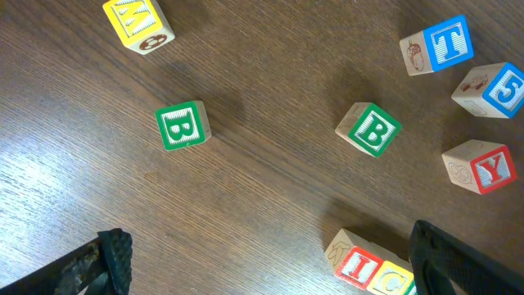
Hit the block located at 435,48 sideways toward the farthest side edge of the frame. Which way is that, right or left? Left
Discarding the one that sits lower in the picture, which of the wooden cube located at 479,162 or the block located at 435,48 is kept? The block
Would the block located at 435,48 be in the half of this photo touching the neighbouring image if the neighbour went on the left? No
